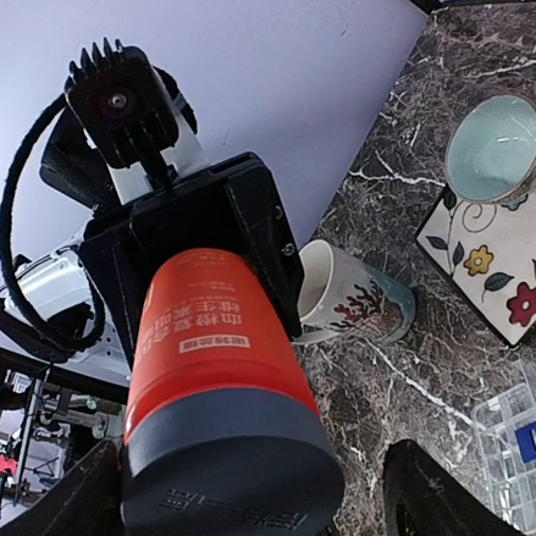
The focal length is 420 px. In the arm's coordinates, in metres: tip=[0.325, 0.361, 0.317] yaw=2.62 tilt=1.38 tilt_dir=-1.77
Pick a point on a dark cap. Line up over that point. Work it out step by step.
Dark cap: at (230, 473)
Going straight down, the gripper lands at: (256, 464)
Error right in the image ≈ 0.014 m, after correcting for the viewing angle (in raw pixels, the point is left of the landing spot)
Error up in the image ≈ -0.006 m
Image right, in the arm's axes = (cos(yaw), sin(yaw)) = (cos(2.62), sin(2.62)) = (-0.867, 0.498)
Image up, in the arm's axes = (-sin(yaw), cos(yaw)) = (-0.498, -0.867)
Move = error right × image right + error up × image up = 0.014 × (-0.867, 0.498) + (-0.006) × (-0.498, -0.867) = (-0.009, 0.012) m
Target = tip + move = (0.325, 0.361) + (-0.009, 0.012) = (0.316, 0.373) m
Distance to move = √((-0.009)² + 0.012²) = 0.015 m
Lined up before moving (within 0.02 m)? 0.015 < 0.02, so yes
